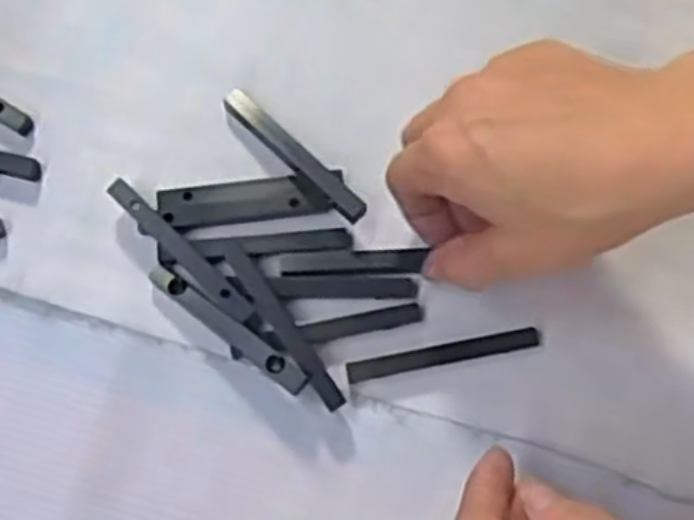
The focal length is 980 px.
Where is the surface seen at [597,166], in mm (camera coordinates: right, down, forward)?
(77, -29, 303)

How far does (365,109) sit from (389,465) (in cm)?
14.7

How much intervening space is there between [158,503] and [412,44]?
215mm

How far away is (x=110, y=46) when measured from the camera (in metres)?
0.412

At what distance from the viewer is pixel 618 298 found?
15.62 inches

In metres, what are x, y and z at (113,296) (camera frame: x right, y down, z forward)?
(-0.093, 0.015, 0.389)

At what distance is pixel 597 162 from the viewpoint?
0.303 metres

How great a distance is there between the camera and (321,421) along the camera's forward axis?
1.255ft

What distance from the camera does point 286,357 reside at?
0.377 m

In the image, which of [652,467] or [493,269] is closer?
[493,269]

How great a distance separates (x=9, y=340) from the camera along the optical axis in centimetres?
38.3

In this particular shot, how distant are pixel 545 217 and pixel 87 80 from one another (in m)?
0.206

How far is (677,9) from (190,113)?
0.213m

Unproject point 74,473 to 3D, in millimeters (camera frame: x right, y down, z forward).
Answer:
(-105, 82, 374)

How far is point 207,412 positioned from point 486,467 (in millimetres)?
113

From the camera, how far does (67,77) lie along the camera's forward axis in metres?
0.407

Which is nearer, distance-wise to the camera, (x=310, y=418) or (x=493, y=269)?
(x=493, y=269)

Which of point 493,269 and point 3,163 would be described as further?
point 3,163

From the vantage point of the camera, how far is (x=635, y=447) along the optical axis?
0.388m

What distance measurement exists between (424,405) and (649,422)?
8.9 cm

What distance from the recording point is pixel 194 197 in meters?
0.393
